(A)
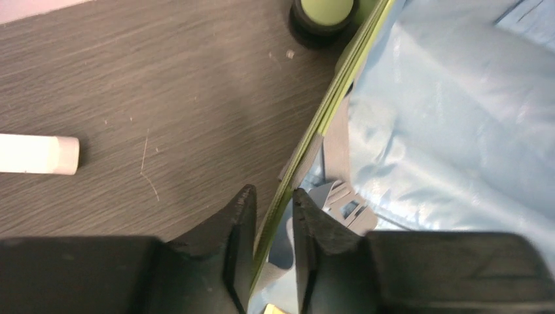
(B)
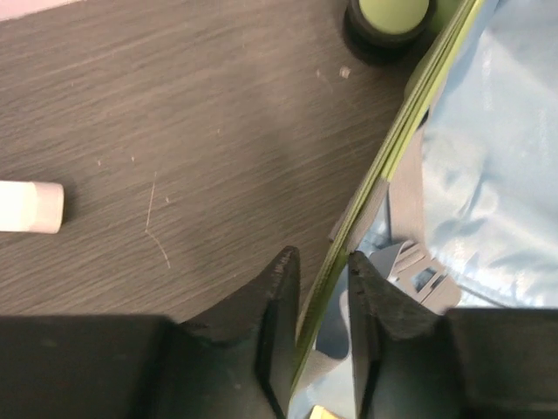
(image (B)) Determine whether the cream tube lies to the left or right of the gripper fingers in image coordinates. left
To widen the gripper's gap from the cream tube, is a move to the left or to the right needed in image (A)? right
